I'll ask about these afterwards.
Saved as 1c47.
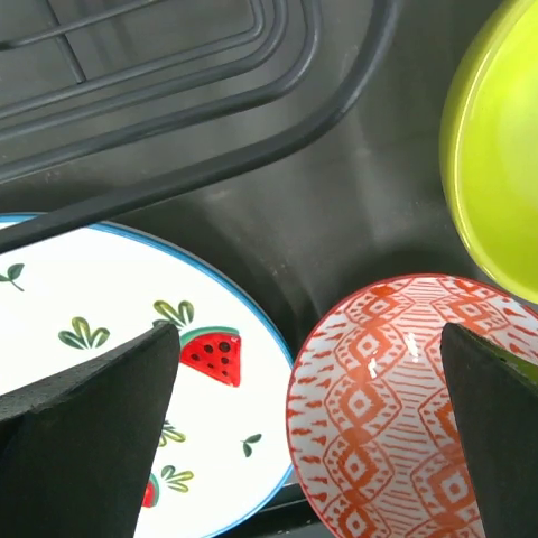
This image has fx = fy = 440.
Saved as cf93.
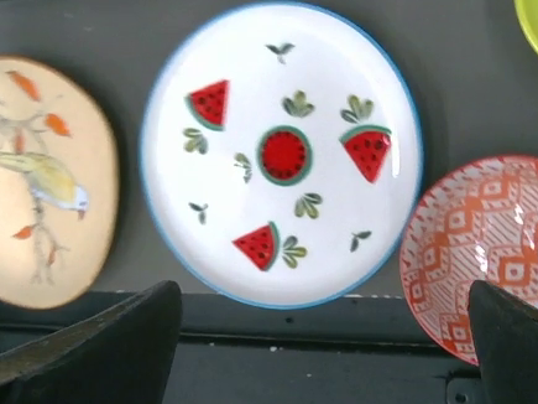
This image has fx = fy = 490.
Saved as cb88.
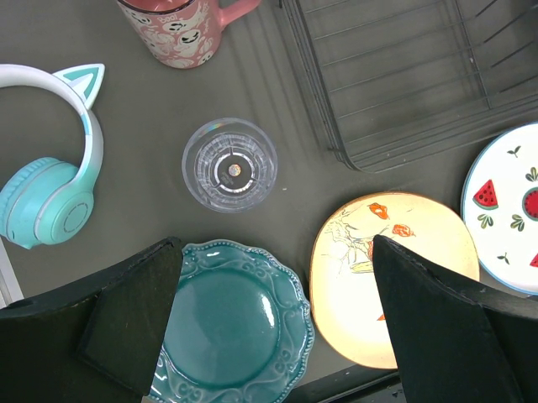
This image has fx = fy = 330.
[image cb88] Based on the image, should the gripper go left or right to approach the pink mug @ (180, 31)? Left.
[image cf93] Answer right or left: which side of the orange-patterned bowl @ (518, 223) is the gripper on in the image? Left.
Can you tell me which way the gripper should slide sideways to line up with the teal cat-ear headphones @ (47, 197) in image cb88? Left.
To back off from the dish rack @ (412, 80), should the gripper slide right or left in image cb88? Left.
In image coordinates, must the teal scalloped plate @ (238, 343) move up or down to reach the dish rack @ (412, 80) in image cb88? Up.
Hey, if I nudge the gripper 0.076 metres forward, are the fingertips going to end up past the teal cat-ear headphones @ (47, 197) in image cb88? No.
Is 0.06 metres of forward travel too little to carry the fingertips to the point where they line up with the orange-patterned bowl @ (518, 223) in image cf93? Yes.
